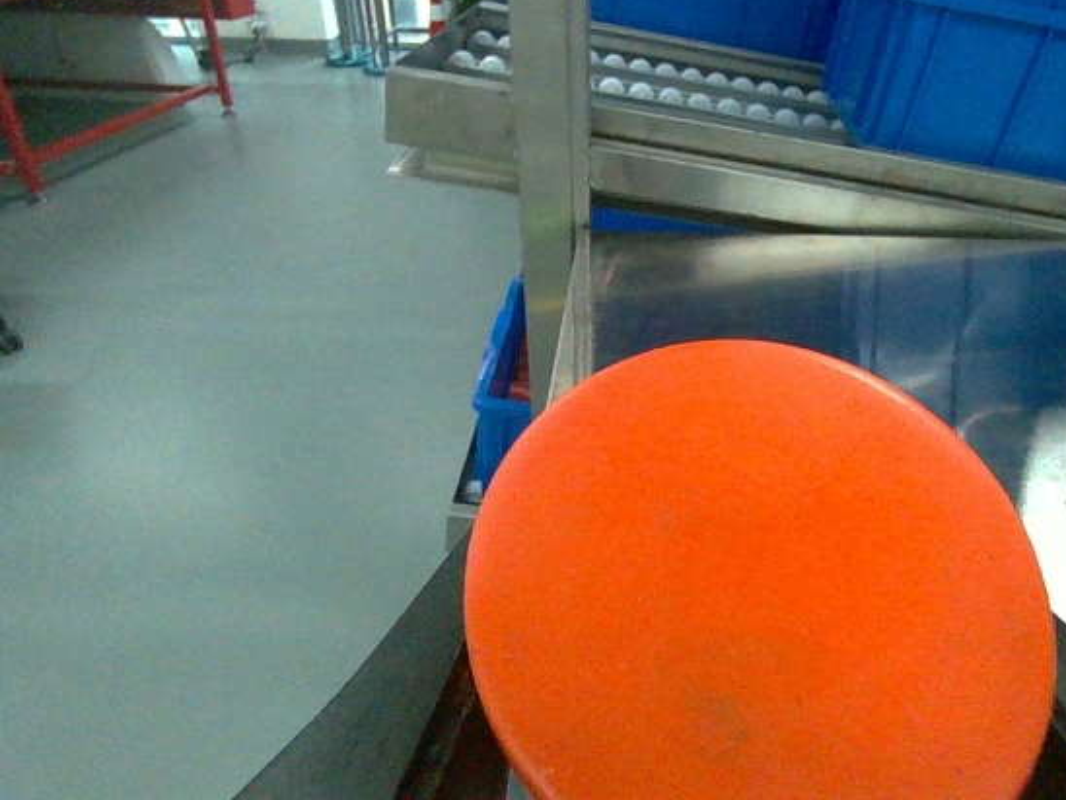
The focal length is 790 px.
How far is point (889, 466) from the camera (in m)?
0.07
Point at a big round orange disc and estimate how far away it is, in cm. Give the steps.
Position in the image: (753, 584)
Opposite edges: (467, 570), (1037, 570)
Size in pixels = 1037 - 467 = 570 px
Real size ~ 4.8 cm
Depth = focal length * real size / size in pixels = 790 * 4.8 / 570 = 6.7 cm
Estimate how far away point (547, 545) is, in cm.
6.5
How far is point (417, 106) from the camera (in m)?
0.72
